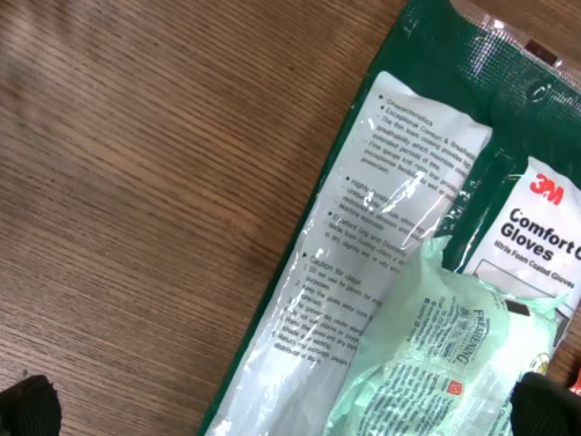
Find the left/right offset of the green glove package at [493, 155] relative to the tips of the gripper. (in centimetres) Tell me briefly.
8.5 centimetres right or so.
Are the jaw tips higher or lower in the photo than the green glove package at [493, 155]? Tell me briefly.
In the photo, the jaw tips appear lower than the green glove package at [493, 155].
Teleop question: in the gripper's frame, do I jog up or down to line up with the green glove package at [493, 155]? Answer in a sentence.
Shift up.
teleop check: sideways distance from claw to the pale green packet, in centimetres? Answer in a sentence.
I'd say 5.8 centimetres right.
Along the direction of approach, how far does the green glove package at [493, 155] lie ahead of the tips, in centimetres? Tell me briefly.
10.7 centimetres.
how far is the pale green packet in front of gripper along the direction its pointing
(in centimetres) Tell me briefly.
5.1 centimetres more.
